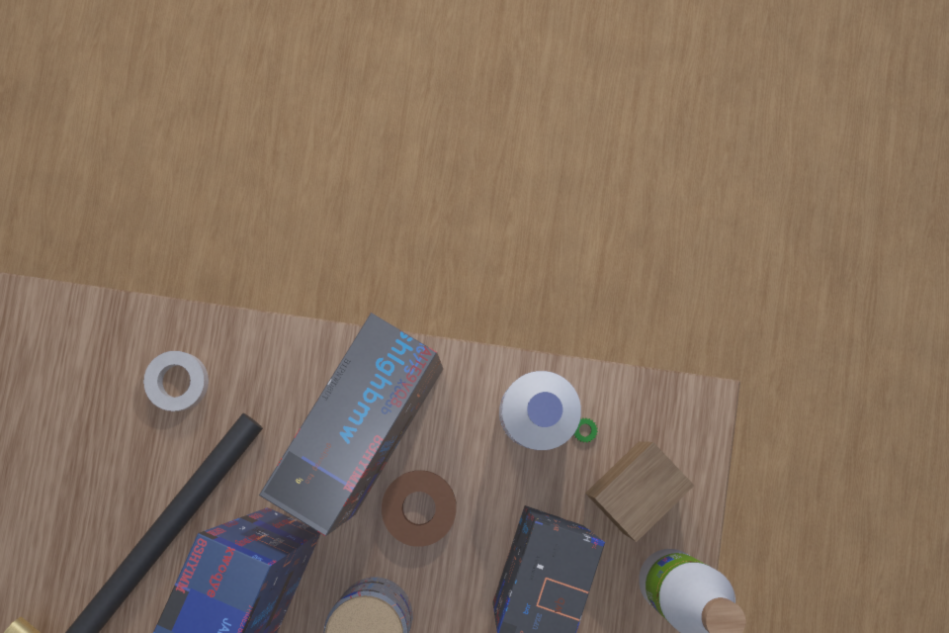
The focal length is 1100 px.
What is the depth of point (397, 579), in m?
1.059
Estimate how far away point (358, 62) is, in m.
1.846
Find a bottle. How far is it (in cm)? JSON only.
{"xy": [540, 410], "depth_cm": 93.0}
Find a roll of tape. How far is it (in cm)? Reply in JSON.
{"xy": [398, 517], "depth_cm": 104.6}
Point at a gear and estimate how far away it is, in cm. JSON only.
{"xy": [590, 435], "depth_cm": 106.6}
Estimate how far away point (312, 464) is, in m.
0.847
